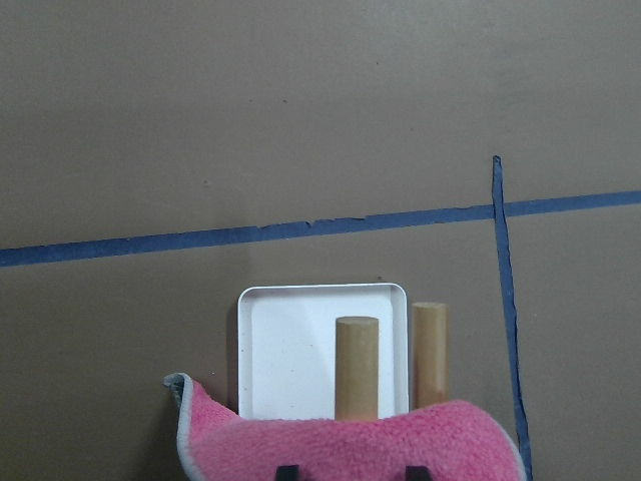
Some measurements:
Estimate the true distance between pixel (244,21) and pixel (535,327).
28.3 centimeters.

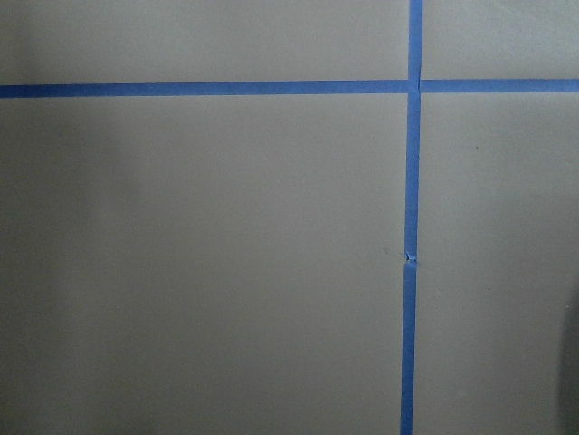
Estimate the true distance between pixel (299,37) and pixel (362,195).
13.0 centimeters.

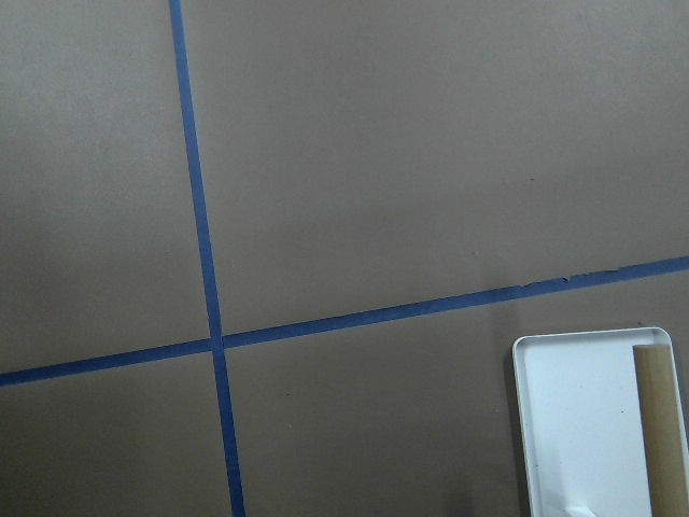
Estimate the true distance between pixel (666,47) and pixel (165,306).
43.8 centimeters.

